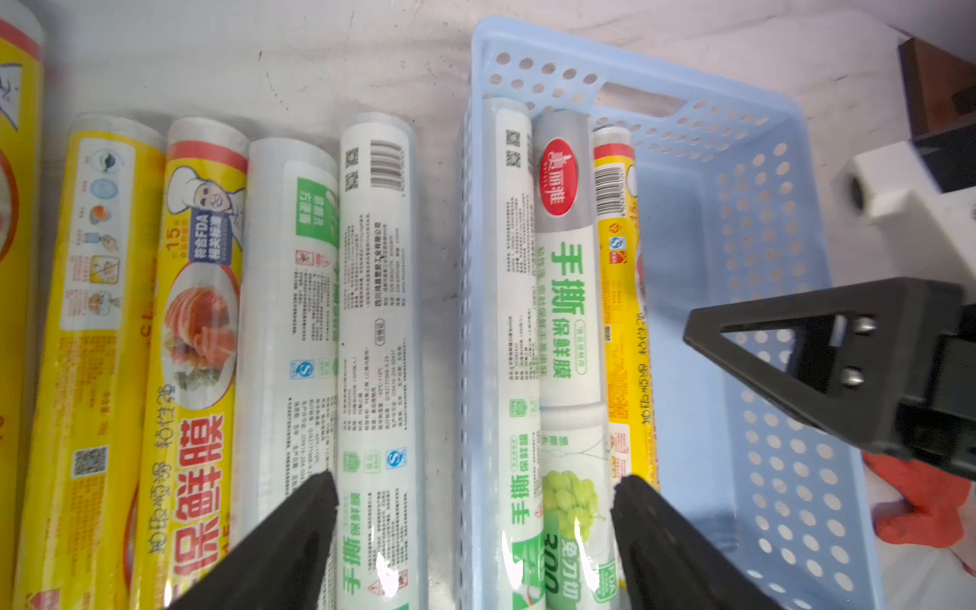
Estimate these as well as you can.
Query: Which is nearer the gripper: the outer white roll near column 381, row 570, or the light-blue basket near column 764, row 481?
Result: Comparing the outer white roll near column 381, row 570 with the light-blue basket, the fingertips are nearer to the outer white roll.
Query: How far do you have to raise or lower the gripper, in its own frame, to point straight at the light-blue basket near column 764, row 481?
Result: The up/down offset of the light-blue basket near column 764, row 481 from the tool axis, in the tool frame, is 5.7 inches down.
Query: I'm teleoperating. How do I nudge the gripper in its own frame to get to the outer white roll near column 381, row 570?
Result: Measured from the fingertips in the gripper's own frame, the outer white roll near column 381, row 570 lies 1.9 inches left, 3.9 inches down and 1.3 inches forward.
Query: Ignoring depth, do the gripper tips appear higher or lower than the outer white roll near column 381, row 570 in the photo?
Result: The gripper tips are higher in the photo.
